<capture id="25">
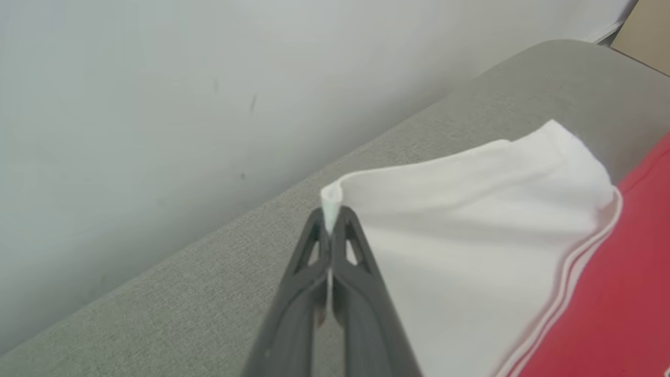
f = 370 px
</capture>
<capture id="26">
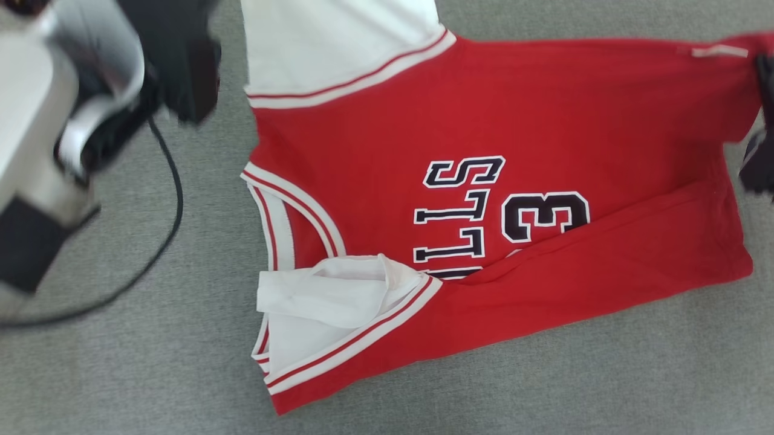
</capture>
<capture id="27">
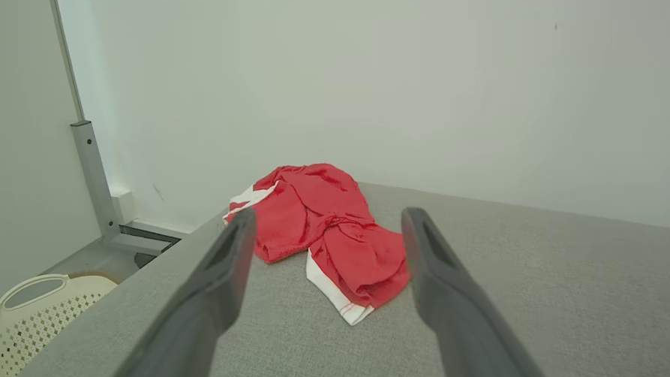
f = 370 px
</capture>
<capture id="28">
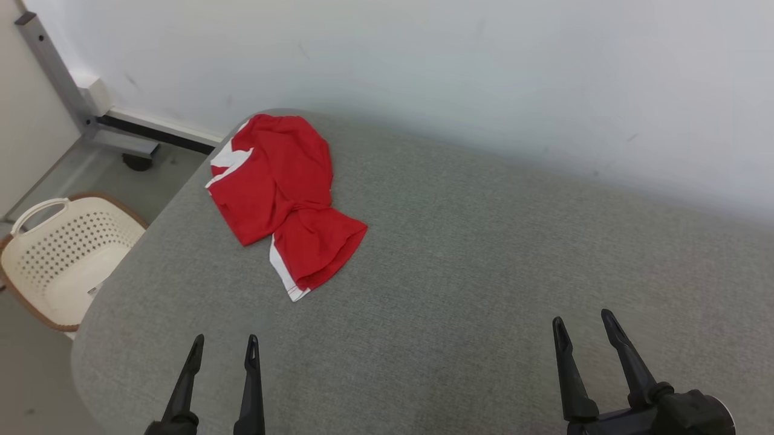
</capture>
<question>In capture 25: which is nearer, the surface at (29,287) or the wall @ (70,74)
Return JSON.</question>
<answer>{"result": "wall @ (70,74)"}</answer>
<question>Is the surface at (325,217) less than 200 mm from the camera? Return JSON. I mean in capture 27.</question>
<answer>{"result": false}</answer>
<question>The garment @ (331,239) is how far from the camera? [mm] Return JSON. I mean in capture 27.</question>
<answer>{"result_mm": 379}</answer>
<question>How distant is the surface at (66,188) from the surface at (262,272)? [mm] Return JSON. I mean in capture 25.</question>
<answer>{"result_mm": 175}</answer>
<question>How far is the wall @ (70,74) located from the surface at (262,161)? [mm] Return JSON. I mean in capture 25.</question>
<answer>{"result_mm": 211}</answer>
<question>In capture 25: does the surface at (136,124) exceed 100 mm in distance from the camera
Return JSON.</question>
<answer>{"result": true}</answer>
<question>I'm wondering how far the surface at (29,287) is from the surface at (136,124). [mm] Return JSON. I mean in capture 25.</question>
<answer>{"result_mm": 174}</answer>
